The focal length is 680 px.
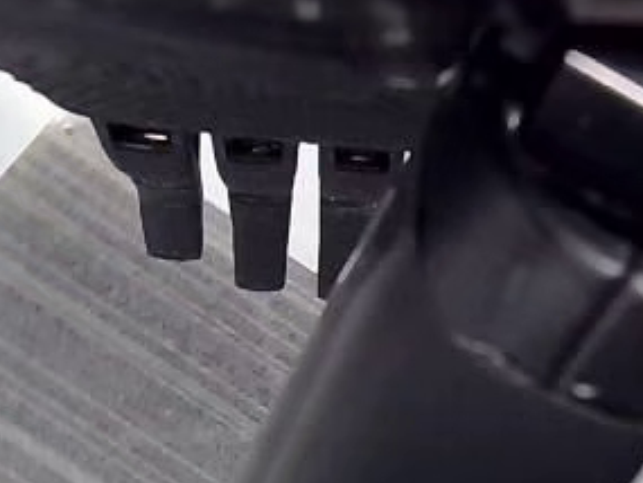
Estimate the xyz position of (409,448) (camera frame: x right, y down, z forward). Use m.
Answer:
(0.008, 0.019, 0.062)

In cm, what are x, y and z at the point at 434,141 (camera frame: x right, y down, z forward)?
(1.0, -0.9, 6.1)

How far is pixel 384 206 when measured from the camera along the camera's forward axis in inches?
2.56

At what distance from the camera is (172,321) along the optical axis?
2.284 ft

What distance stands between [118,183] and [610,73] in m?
0.723

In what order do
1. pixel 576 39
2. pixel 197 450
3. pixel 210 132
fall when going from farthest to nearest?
pixel 197 450, pixel 210 132, pixel 576 39

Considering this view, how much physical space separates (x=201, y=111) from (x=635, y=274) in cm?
4.7

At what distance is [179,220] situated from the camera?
140 millimetres

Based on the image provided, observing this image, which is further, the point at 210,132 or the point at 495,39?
the point at 210,132

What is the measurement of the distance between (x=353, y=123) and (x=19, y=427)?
2.242 feet

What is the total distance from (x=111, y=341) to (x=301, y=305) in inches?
7.44

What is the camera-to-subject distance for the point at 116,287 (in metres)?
0.704

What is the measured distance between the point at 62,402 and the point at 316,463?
66.6cm

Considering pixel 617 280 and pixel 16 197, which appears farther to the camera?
pixel 16 197

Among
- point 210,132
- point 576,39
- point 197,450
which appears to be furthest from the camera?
point 197,450

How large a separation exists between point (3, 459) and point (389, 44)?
2.311ft

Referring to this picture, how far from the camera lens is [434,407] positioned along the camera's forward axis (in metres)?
0.061

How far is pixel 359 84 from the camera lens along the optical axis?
62mm

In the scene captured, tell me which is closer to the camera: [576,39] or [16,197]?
[576,39]

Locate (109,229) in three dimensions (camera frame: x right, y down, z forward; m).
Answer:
(-0.215, -0.010, 0.722)

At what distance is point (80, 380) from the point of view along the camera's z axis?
0.676m

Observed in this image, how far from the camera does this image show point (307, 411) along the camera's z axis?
6.7 centimetres

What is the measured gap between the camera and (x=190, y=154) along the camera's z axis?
0.375 feet
